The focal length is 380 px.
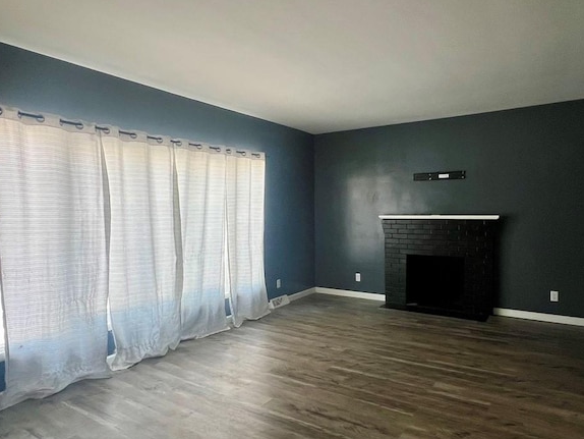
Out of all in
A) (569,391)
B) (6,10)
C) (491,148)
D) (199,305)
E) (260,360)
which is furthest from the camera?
(491,148)

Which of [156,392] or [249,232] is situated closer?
[156,392]

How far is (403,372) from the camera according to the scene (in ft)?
10.2

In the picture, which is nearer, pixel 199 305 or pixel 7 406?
pixel 7 406

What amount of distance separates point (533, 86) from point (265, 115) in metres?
2.92

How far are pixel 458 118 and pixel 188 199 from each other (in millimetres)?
3596

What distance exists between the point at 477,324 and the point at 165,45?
4250 millimetres

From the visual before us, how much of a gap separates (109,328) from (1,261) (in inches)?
41.8

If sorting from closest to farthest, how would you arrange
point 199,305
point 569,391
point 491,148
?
1. point 569,391
2. point 199,305
3. point 491,148

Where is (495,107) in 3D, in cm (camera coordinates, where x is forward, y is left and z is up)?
(457, -243, 133)

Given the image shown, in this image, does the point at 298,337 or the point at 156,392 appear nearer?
the point at 156,392

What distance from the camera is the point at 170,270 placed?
3702mm

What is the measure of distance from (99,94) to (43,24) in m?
0.82

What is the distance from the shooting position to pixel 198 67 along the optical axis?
10.3 feet

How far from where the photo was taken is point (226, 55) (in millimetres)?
2896

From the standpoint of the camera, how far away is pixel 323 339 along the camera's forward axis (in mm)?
3916

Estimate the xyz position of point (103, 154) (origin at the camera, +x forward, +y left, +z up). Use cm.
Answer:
(315, 158, 54)

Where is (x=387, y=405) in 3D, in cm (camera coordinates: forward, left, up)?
(256, -64, -126)

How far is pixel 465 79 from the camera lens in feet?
11.6

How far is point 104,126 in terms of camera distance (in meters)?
3.16

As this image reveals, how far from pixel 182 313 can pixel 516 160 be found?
4.27 meters

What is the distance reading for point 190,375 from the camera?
309 cm

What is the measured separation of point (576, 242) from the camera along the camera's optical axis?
4319 mm
